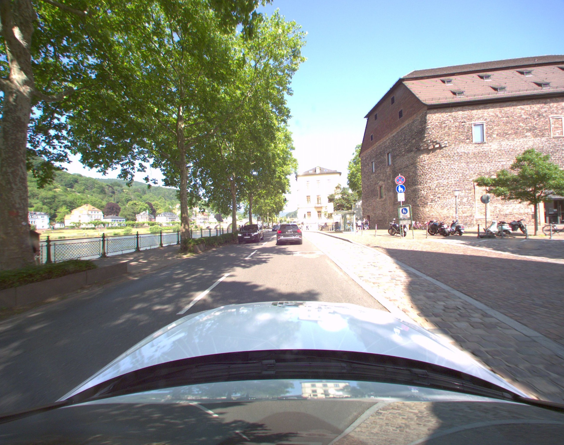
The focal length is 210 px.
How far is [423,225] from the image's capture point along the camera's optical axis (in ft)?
84.0

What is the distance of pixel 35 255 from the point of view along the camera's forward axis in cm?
549

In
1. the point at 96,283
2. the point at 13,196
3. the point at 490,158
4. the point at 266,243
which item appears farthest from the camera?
the point at 490,158

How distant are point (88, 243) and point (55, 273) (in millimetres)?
6558

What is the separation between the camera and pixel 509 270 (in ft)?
17.7

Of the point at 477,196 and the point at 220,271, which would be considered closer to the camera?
the point at 220,271

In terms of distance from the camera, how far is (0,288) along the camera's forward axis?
4336 millimetres

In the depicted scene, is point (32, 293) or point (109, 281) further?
point (109, 281)

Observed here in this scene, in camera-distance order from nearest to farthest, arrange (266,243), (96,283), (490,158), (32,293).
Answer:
(32,293) → (96,283) → (266,243) → (490,158)

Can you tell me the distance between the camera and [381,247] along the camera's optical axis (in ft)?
34.0

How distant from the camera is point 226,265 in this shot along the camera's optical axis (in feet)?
27.0

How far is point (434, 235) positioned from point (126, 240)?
21.5m

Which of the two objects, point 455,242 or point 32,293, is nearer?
point 32,293

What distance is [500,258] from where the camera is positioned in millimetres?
6956

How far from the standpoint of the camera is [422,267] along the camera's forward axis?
246 inches

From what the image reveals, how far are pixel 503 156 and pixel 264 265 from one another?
30536 mm

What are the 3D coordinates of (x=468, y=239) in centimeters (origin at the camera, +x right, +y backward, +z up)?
(1091, -1263, -109)

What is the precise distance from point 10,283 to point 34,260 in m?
1.33

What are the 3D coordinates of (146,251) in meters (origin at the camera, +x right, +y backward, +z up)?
(-9.36, -14.15, -1.98)

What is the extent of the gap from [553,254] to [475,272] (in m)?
5.00

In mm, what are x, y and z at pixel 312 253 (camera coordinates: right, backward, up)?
(1251, -10116, -1544)

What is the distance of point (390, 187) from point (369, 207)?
7.14 metres

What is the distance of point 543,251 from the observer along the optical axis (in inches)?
315
